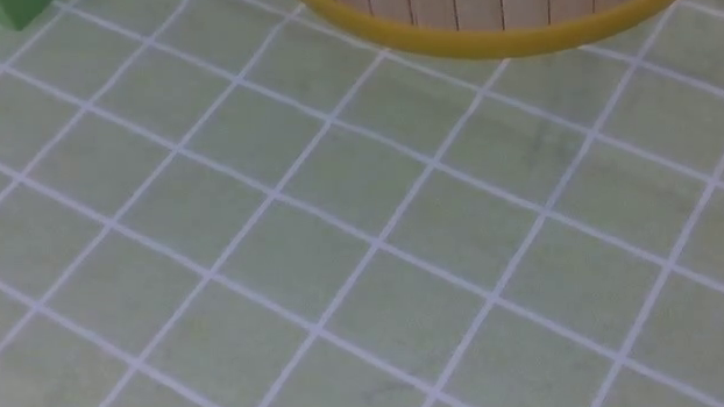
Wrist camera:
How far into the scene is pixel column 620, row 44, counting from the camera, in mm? approximately 416 mm
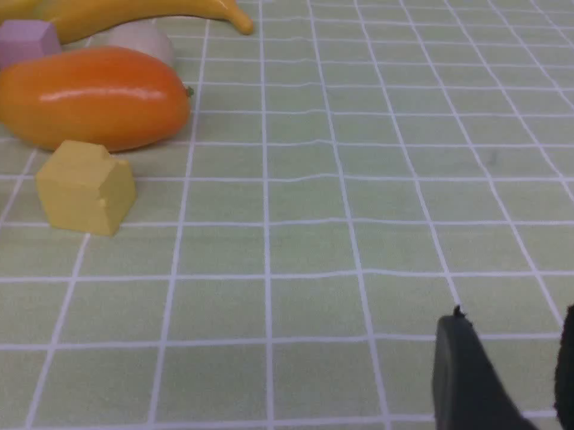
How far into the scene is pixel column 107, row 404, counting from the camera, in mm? approximately 224 mm
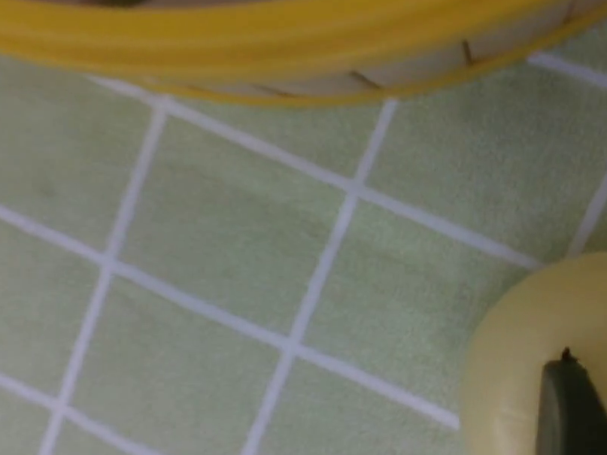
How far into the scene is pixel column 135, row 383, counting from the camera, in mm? approximately 169 mm
